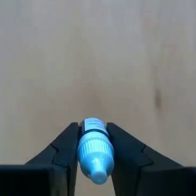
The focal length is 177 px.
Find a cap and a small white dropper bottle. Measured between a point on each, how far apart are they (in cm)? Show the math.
Cap: pixel (84, 142), depth ≈ 7.9 cm
Small white dropper bottle: pixel (93, 128), depth ≈ 8.9 cm
Gap across the image ≈ 0.7 cm
Depth gap = 8.9 − 7.9 = 1.0 cm
Distance = √(gap across the image² + depth gap²) = √(0.7² + 1.0²) = 1.2 cm
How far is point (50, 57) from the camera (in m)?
0.167
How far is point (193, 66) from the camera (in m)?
0.146
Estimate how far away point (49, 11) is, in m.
0.162
